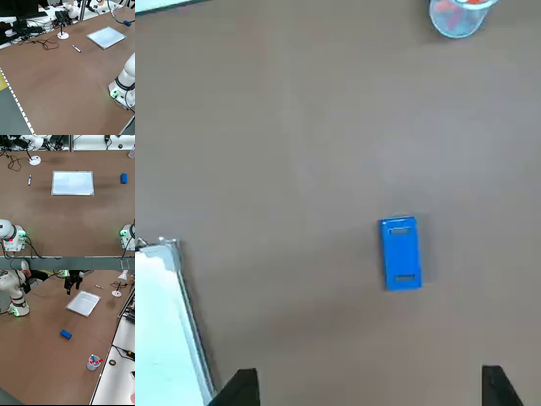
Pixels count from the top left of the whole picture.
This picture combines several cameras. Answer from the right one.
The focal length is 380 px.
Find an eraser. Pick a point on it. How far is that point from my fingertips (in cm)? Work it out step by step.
Where the fingertips would meet: at (373, 369), depth ≈ 15.6 cm
Eraser: at (400, 254), depth ≈ 55.5 cm
Ahead = object depth − fingertip depth = 55.5 − 15.6 = 39.9 cm
Right of the fingertips ≈ 1.7 cm
Down from the fingertips ≈ -2.8 cm
Distance = √(ahead² + right² + down²) = √(39.9² + 1.7² + (-2.8)²) = 40.0 cm
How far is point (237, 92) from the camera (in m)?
0.559
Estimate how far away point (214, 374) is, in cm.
60.8
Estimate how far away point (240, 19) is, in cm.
54.8
